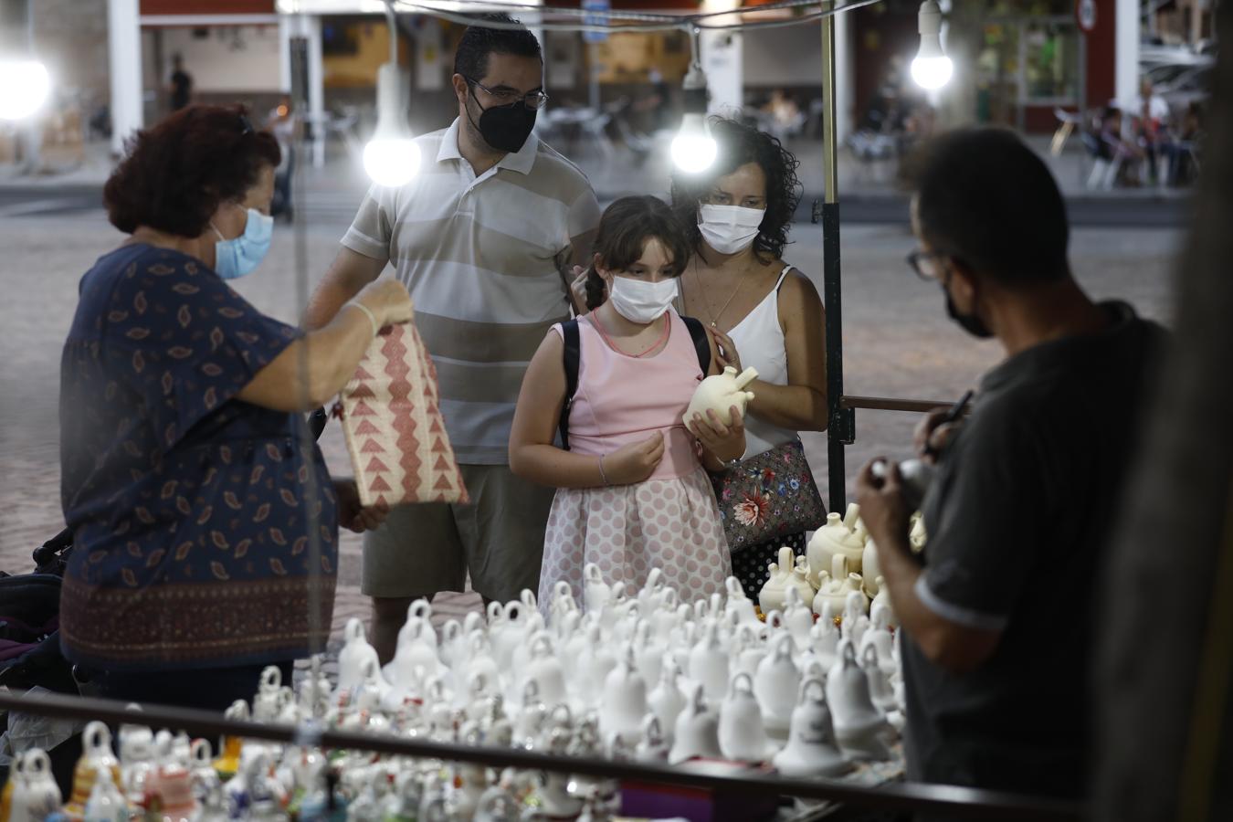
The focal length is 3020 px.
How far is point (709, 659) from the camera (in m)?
5.72
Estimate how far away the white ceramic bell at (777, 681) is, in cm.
558.6
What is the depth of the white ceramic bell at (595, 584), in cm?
653.7
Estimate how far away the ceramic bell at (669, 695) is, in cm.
554.3
